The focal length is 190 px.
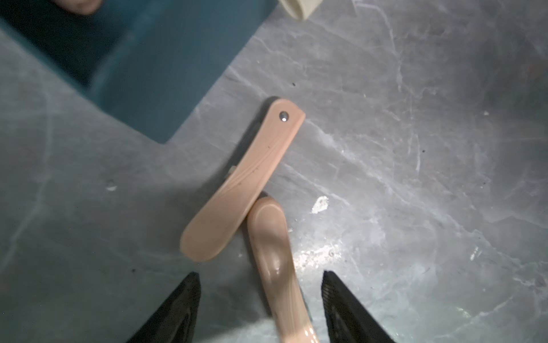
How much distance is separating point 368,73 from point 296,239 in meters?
0.124

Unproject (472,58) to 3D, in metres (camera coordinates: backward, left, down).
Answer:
(-0.171, -0.187, -0.096)

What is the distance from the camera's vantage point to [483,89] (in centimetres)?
17.3

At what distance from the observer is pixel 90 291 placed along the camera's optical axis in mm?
95

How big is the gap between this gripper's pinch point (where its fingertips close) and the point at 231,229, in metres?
0.030

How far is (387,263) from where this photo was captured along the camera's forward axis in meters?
0.137

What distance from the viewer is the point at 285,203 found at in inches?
4.76

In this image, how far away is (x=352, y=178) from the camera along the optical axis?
0.439 feet

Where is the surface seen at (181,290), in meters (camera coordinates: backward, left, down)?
(-0.078, 0.034, 0.045)

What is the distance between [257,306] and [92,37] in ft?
0.535

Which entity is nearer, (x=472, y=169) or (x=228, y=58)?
(x=228, y=58)

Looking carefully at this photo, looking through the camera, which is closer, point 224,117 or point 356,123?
point 224,117

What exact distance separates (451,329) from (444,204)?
90 mm

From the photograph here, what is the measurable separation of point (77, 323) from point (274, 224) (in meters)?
0.106

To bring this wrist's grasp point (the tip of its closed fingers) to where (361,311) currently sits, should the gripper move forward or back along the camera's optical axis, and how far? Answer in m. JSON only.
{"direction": "back", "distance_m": 0.023}

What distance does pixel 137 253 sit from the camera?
10.0cm

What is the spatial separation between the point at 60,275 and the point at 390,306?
19.8 centimetres

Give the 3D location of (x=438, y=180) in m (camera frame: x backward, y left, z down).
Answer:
(-0.154, -0.140, 0.006)

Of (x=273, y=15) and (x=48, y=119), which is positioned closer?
(x=48, y=119)

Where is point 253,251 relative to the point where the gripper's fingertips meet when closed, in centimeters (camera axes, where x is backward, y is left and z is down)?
(-1.8, 0.7, -0.7)

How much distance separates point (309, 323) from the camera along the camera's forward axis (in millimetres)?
115

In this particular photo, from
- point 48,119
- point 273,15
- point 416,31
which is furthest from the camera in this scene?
point 416,31

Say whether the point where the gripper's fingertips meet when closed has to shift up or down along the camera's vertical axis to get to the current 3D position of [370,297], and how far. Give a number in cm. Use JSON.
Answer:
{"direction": "down", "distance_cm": 3.1}

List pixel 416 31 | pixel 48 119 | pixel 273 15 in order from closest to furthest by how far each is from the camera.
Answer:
pixel 48 119 < pixel 273 15 < pixel 416 31

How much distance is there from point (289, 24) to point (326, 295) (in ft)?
0.506

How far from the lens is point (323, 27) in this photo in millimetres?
134

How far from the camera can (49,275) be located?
0.091 meters
